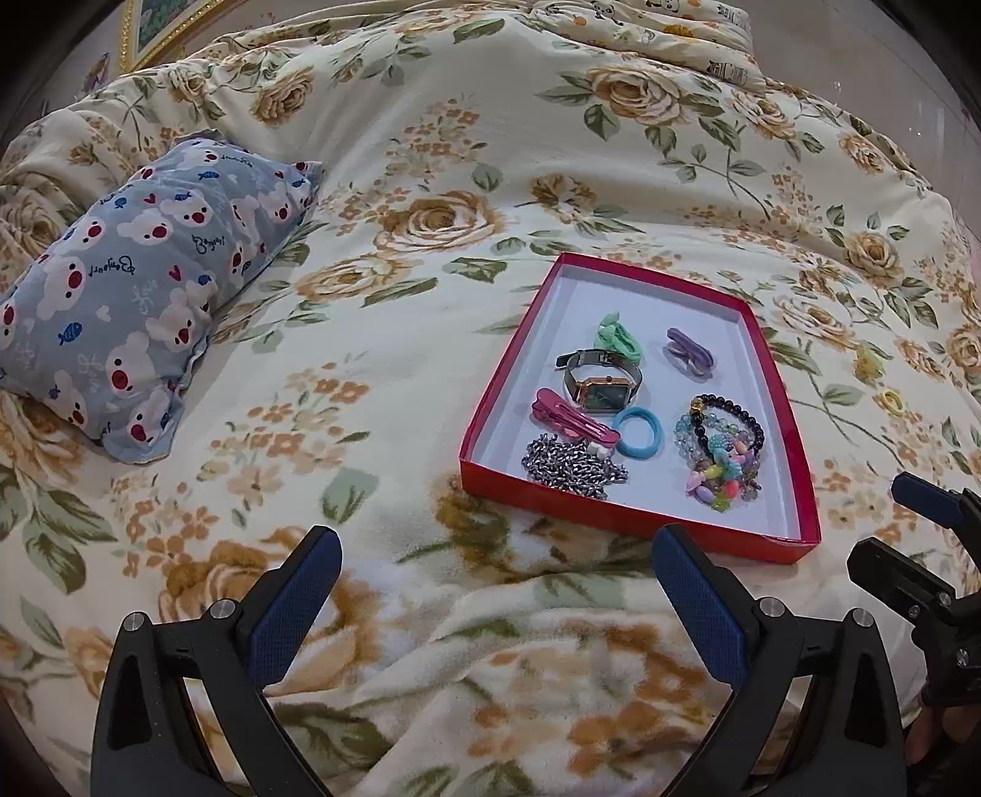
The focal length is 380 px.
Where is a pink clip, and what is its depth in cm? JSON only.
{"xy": [550, 408], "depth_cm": 23.1}
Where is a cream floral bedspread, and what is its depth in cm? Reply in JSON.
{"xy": [485, 648], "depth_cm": 14.9}
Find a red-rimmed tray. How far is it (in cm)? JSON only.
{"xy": [774, 526], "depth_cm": 18.2}
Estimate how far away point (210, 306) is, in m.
0.369
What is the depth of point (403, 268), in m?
0.446
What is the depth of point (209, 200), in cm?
31.8
